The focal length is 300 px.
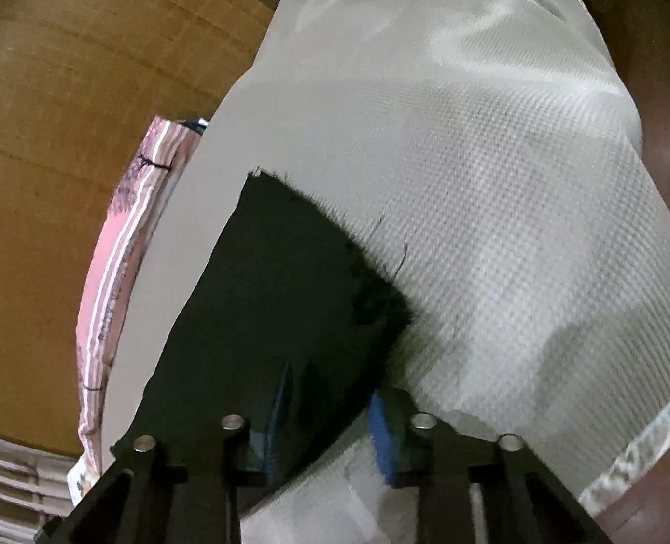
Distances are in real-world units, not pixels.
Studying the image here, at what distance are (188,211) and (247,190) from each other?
0.471ft

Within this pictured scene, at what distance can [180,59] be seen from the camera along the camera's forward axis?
435 mm

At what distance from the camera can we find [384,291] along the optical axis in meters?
0.155

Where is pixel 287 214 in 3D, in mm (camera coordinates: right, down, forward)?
(-35, -43, 223)

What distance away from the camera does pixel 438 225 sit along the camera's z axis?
159 mm

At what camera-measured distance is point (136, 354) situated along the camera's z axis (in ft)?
1.361

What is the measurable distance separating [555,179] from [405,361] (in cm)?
12.0

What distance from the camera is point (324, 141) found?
236mm

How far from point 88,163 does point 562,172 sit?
73.6cm

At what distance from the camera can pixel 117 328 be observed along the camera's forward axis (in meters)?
0.509

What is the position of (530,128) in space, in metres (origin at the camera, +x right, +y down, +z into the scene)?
(0.106, -0.080, 0.124)

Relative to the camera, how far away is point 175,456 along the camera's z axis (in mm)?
62

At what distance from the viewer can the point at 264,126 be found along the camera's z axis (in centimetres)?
30.3

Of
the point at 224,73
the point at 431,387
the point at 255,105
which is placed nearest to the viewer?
the point at 431,387

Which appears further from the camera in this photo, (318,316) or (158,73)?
(158,73)

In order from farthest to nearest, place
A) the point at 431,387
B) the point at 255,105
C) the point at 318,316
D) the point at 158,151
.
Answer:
the point at 158,151
the point at 255,105
the point at 318,316
the point at 431,387

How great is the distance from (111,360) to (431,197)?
0.726 meters

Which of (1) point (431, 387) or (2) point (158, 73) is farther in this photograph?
(2) point (158, 73)

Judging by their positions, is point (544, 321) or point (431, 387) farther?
point (431, 387)

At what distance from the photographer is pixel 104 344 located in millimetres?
503

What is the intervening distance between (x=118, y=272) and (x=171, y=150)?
246 mm

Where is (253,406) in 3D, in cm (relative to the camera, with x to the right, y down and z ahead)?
(-2.6, 4.2, 8.5)

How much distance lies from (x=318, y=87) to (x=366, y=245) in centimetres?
19.6
